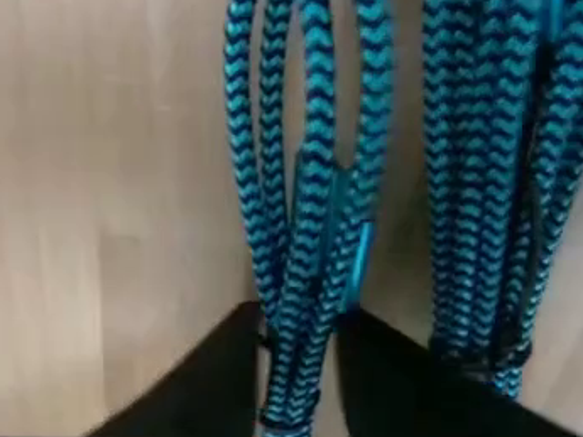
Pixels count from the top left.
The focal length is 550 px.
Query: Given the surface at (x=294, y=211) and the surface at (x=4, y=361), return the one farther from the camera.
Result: The surface at (x=4, y=361)
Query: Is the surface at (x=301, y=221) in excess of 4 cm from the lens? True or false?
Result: True
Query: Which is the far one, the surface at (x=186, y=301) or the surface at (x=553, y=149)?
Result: The surface at (x=186, y=301)
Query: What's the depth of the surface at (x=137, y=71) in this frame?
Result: 8.3 cm
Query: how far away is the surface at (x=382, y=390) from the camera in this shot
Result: 7.6 cm
